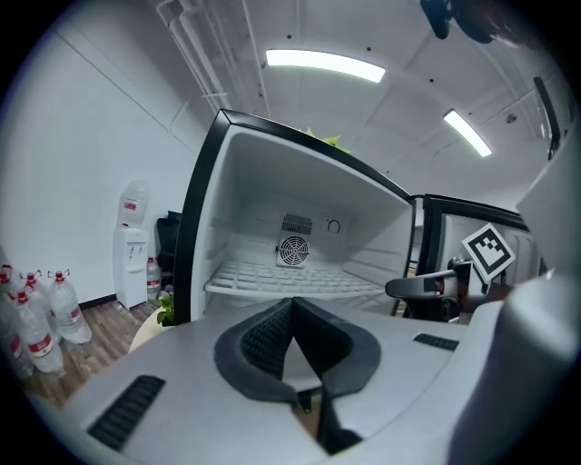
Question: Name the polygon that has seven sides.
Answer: A heptagon

Question: How far into the scene is the small round fan seen at (292, 252), counting from the camera (mm)? No need to be exact.
Answer: Roughly 369 mm

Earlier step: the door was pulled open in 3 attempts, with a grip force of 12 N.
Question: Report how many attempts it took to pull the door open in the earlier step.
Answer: It took 3 attempts to pull the door open.

Question: Please report the distance between the lens and the spot at pixel (311, 139). Report lengths in mm. No need to be exact.
Answer: Roughly 162 mm

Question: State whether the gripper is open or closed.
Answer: Partly open

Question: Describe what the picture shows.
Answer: A wide-angle view from a gripper shows an open, empty white fridge or freezer compartment, with large plastic bottles and a water dispenser along a white wall to the left.

